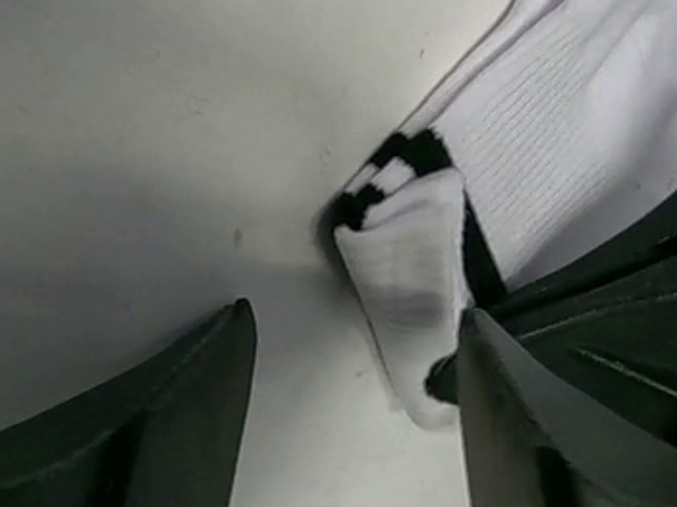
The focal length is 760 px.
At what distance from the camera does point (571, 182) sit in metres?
0.222

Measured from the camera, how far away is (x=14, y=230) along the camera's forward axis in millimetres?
114

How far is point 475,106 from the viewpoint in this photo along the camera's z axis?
0.577 ft

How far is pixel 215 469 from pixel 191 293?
0.115 feet

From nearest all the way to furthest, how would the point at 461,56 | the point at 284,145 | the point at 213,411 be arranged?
1. the point at 213,411
2. the point at 284,145
3. the point at 461,56

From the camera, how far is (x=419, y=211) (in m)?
0.160

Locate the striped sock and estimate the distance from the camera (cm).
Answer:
[631,74], 22.3 cm

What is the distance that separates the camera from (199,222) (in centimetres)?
13.6

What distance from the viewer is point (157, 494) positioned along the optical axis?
0.293 feet

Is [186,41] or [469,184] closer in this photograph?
[186,41]

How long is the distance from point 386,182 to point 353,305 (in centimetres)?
3.3

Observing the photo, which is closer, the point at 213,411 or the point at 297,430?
the point at 213,411

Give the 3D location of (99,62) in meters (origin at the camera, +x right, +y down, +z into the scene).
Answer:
(-0.035, -0.028, 0.112)

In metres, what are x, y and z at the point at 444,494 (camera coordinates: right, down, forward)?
(0.035, 0.079, 0.249)

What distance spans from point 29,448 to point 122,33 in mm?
62

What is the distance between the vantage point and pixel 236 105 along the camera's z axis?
0.131m

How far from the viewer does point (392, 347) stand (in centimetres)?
17.9

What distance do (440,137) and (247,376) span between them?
0.220ft
